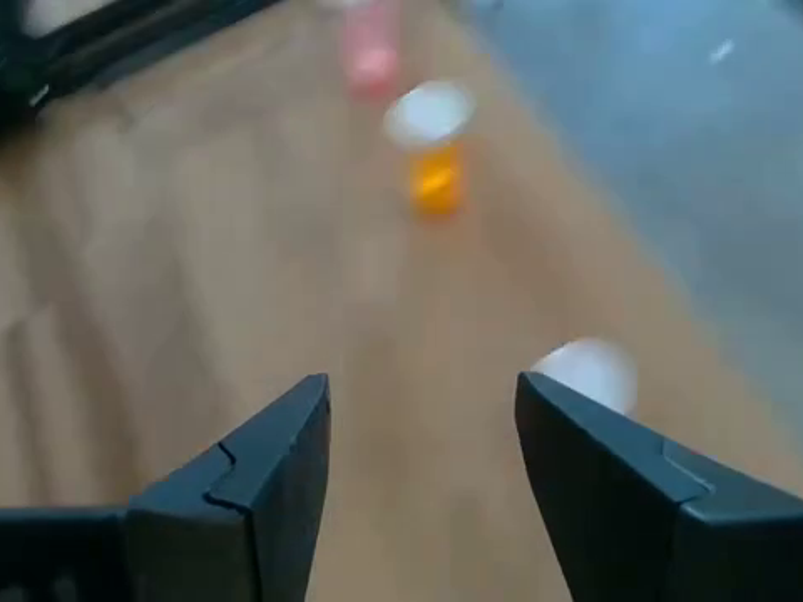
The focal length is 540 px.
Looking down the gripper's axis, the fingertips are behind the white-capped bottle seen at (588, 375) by 5 centimeters.
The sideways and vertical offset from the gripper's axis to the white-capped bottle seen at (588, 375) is 5 centimeters right and 2 centimeters down.
